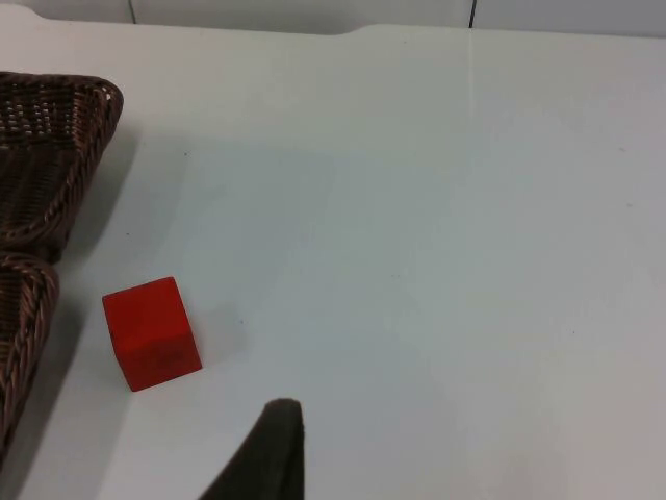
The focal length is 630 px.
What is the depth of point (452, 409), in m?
0.416
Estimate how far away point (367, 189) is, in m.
0.554
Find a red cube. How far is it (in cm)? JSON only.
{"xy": [152, 333], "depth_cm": 39.8}
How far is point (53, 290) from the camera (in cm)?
40.4
